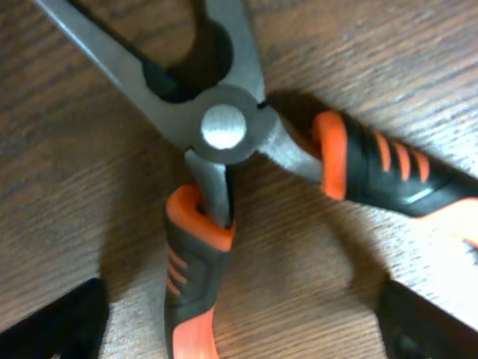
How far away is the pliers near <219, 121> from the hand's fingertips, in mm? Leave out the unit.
55
